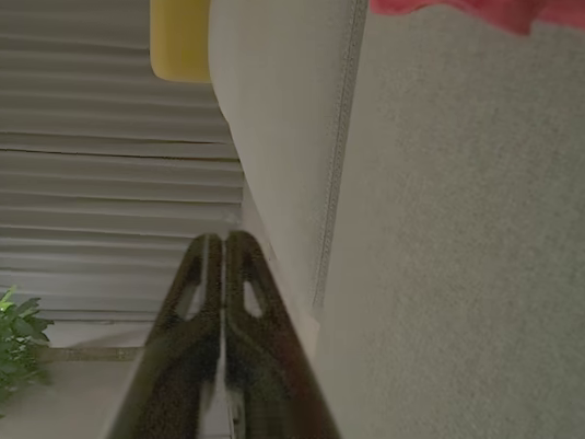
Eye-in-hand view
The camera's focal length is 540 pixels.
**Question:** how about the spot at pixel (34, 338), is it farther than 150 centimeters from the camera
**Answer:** Yes

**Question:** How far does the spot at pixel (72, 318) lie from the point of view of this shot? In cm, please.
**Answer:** 410.3 centimeters

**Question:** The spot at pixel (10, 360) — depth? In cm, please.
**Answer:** 315.6 centimeters

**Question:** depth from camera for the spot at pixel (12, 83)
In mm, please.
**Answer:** 3391 millimeters

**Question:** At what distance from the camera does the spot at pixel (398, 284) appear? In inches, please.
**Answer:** 11.3 inches

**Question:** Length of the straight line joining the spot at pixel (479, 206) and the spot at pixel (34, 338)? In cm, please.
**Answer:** 365.2 centimeters

